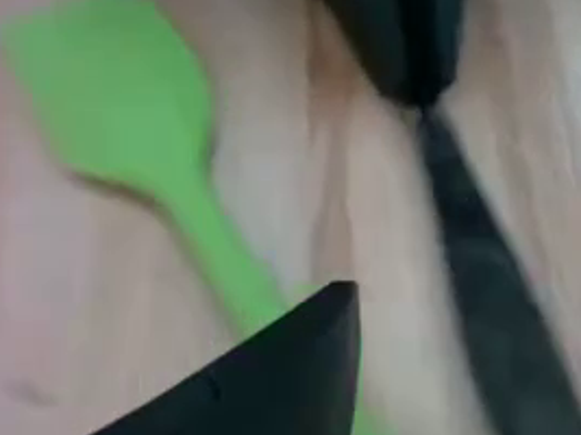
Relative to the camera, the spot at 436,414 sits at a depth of 14.5 centimetres.
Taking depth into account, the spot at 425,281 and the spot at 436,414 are 3.0 centimetres apart.
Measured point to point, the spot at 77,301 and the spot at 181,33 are 7.7 centimetres apart.
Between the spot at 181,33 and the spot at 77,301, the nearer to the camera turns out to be the spot at 77,301.
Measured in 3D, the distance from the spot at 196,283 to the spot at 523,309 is 7.3 centimetres.
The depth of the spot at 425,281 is 15.8 centimetres.
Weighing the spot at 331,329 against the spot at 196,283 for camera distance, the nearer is the spot at 331,329.
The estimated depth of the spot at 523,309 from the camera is 15.3 centimetres.
